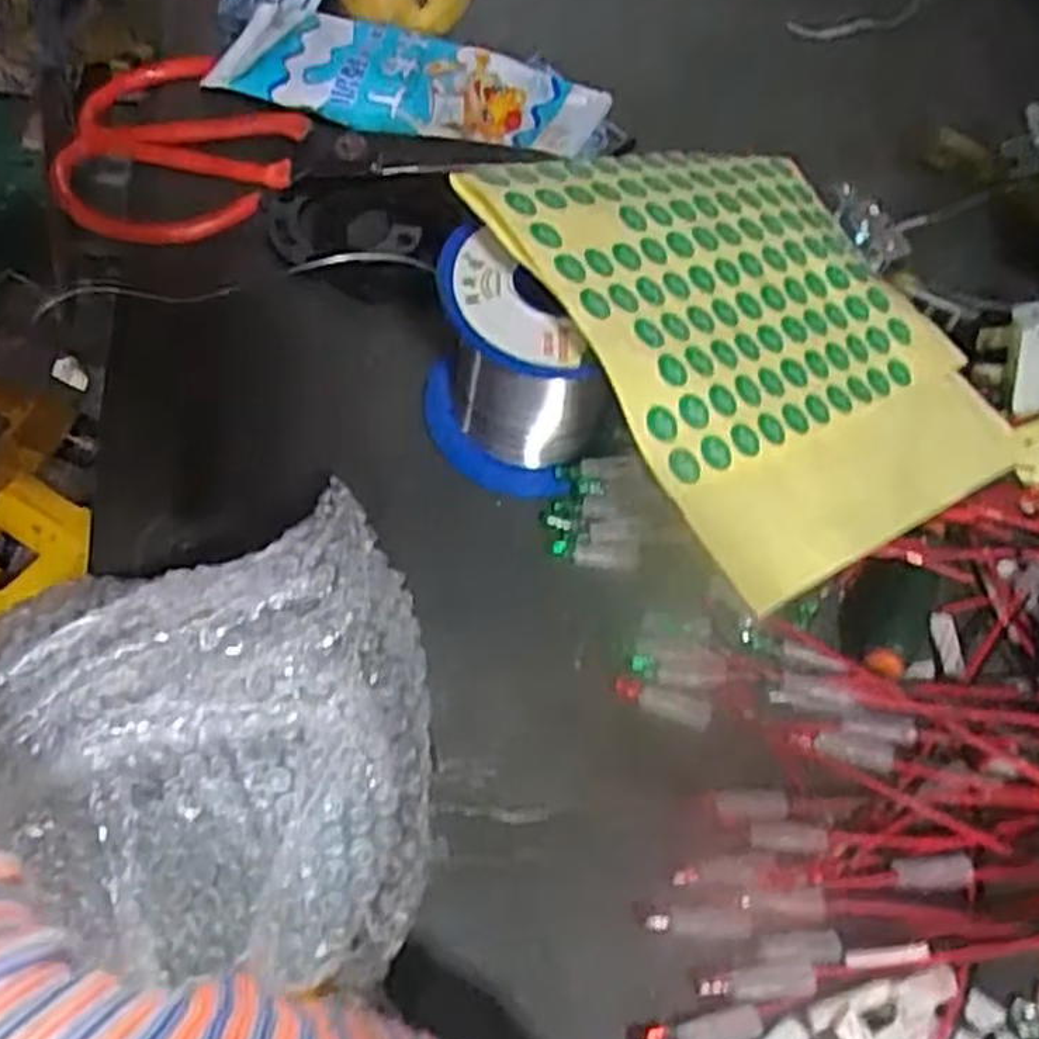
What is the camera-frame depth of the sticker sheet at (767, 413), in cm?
29.5
